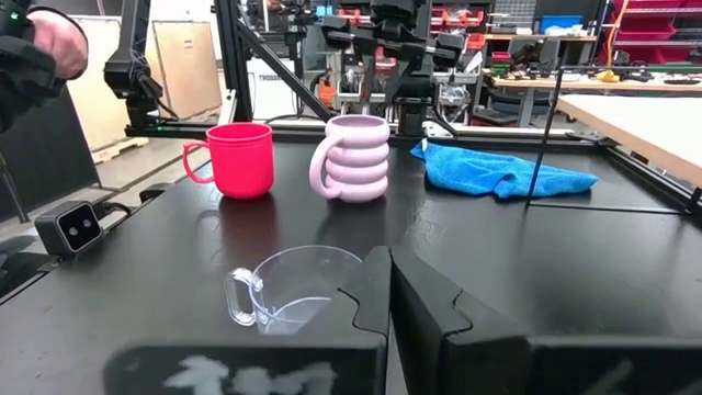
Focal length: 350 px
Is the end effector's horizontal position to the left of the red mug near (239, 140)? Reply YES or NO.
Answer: NO
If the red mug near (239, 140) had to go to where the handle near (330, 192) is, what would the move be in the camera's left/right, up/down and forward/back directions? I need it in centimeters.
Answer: 11.7 centimetres to the right / 6.6 centimetres down / 0.6 centimetres forward
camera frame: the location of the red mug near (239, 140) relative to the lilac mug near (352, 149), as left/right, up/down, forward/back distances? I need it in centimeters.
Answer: 14.5 centimetres to the left / 1.1 centimetres up / 0.1 centimetres back
